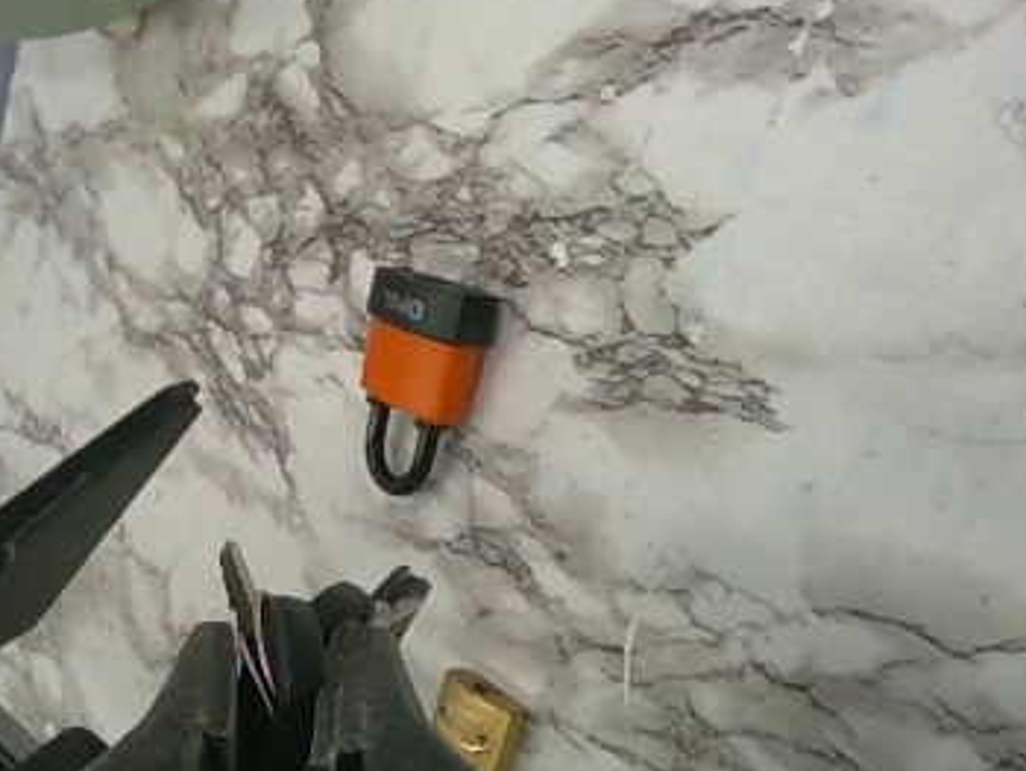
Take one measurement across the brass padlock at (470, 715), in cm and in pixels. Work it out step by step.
Physical span ≈ 3.0 cm
Edges: (440, 693), (518, 750)
Span in pixels = √((518 − 440)² + (750 − 693)²) = 97 px
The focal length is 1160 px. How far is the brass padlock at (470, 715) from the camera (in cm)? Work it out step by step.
Depth = focal length × physical span ÷ span in pixels = 1160 × 3.0 ÷ 97 = 35.9 cm
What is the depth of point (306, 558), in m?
0.436
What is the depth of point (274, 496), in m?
0.453
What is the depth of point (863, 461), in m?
0.270
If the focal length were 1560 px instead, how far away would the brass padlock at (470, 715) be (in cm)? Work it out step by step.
Depth = focal length × physical span ÷ span in pixels = 1560 × 3.0 ÷ 97 = 48.2 cm
